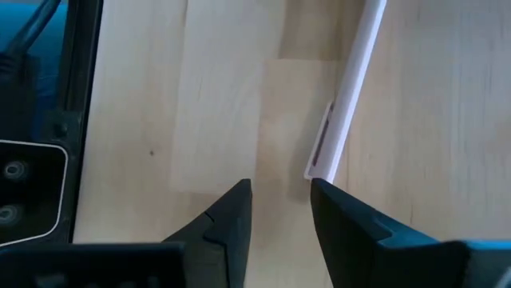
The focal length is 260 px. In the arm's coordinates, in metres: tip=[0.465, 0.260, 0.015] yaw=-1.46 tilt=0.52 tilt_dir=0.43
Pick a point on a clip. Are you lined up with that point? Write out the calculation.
Clip: at (326, 152)
Where the gripper would land: (287, 188)
Error right in the image ~ 0.019 m
Error up in the image ~ 0.017 m
Image right, in the arm's axes = (cos(yaw), sin(yaw)) = (cos(-1.46), sin(-1.46)) = (0.111, -0.994)
Image up, in the arm's axes = (-sin(yaw), cos(yaw)) = (0.994, 0.111)
Move = error right * image right + error up * image up = 0.019 * (0.111, -0.994) + 0.017 * (0.994, 0.111) = (0.019, -0.017) m
New position = tip + move = (0.465, 0.260) + (0.019, -0.017) = (0.484, 0.243) m
Length of the move = sqrt(0.019**2 + (-0.017)**2) = 0.025 m
Lined up (within 0.02 m)? 0.025 >= 0.02, so no
